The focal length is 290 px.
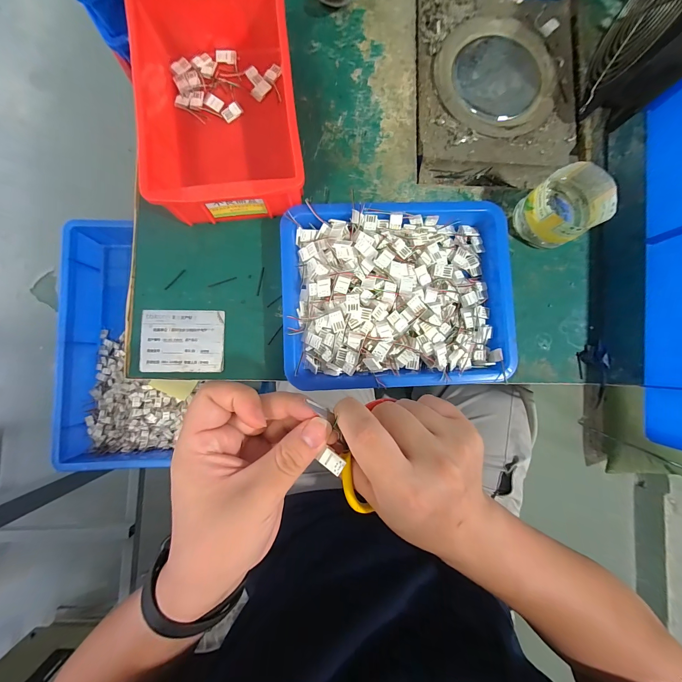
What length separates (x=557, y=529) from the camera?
44.59 inches

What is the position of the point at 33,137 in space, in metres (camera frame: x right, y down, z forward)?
(-1.048, -0.694, 0.998)

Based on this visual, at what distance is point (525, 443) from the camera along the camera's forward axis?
468 mm

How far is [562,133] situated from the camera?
1.041ft

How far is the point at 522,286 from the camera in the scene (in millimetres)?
307

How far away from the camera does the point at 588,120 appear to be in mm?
312

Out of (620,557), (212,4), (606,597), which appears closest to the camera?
(606,597)

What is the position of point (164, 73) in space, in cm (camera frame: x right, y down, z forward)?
(-17.0, -25.5, 28.0)

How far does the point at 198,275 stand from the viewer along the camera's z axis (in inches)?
11.55

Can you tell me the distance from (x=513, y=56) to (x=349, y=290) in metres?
0.317

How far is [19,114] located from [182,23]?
1.261m

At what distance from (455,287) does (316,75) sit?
0.857 feet

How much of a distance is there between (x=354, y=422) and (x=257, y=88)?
338 mm

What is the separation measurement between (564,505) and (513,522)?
1.238m

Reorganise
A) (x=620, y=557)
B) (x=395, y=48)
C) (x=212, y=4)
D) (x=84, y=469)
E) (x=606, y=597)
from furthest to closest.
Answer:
(x=620, y=557) → (x=84, y=469) → (x=395, y=48) → (x=212, y=4) → (x=606, y=597)

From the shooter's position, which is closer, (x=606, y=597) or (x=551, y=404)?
(x=606, y=597)

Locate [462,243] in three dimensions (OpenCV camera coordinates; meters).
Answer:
(0.121, -0.097, 0.294)

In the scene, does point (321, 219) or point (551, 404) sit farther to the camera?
point (551, 404)

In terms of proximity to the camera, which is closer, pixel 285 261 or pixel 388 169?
pixel 285 261

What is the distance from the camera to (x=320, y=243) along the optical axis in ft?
0.906

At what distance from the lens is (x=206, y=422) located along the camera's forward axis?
17.6 centimetres

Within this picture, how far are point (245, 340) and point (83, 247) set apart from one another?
456 millimetres

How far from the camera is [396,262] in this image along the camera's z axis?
0.895 ft
